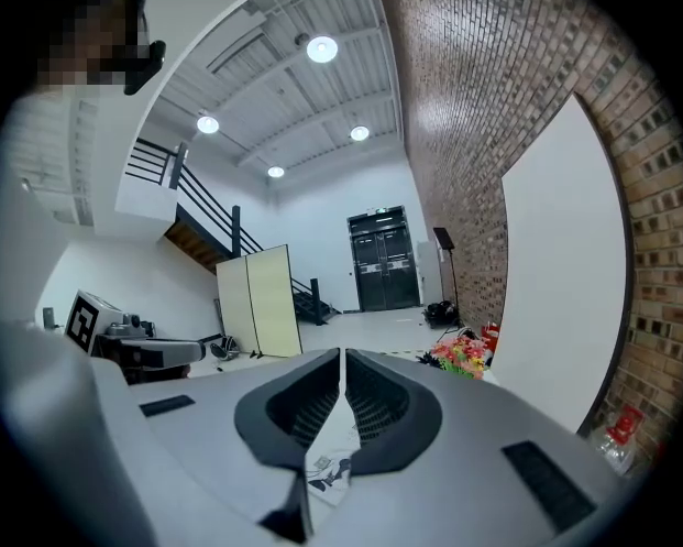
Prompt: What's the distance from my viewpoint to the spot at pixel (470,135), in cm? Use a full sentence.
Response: The camera is separated from the spot at pixel (470,135) by 111.5 cm.

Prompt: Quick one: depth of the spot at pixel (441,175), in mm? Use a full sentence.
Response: The distance between the lens and the spot at pixel (441,175) is 2313 mm.

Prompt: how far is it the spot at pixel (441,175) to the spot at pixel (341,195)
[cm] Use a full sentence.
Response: The direct distance between the spot at pixel (441,175) and the spot at pixel (341,195) works out to 384.5 cm.

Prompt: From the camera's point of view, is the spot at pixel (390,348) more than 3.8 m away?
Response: No.

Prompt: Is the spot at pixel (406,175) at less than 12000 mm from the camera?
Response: Yes.

